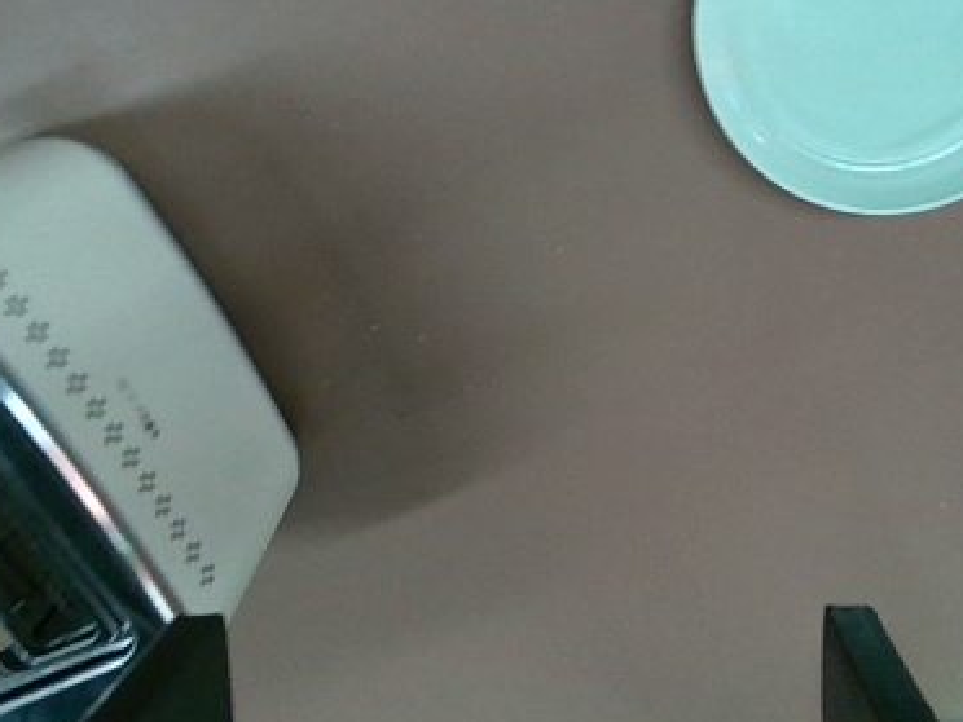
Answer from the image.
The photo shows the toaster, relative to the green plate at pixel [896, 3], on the left.
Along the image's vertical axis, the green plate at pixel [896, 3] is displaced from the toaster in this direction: up.
